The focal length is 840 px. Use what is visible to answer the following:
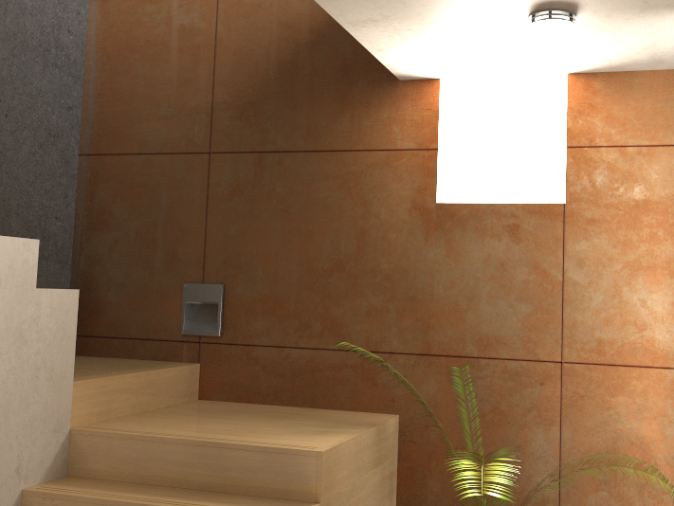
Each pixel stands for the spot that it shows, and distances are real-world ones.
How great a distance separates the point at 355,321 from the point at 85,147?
5.92 ft

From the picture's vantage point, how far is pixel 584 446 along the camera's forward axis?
3663 millimetres

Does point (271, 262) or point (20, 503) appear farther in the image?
point (271, 262)

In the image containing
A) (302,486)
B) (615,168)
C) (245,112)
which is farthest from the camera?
(245,112)

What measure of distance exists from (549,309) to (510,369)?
32 centimetres

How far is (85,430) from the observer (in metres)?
3.35

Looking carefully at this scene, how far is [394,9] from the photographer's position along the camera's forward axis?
303cm

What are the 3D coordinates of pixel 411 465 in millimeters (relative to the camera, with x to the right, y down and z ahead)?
(349, 985, 3922)

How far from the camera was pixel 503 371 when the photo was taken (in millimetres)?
3802

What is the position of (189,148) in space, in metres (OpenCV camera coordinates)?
(-0.77, -0.55, 4.42)

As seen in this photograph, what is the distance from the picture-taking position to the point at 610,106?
370 centimetres

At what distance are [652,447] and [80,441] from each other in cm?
236

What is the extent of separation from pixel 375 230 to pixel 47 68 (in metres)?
1.90

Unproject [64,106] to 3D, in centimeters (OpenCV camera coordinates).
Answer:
(-144, -78, 453)

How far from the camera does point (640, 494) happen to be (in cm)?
357

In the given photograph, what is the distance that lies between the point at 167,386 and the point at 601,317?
203 centimetres

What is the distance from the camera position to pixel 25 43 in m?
4.23

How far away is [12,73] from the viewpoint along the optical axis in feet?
13.6

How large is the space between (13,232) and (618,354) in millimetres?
2913

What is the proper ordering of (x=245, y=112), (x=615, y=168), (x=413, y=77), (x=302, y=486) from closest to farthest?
(x=302, y=486)
(x=615, y=168)
(x=413, y=77)
(x=245, y=112)

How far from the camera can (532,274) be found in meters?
3.78

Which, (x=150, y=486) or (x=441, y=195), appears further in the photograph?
(x=441, y=195)

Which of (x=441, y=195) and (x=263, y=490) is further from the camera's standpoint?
(x=441, y=195)
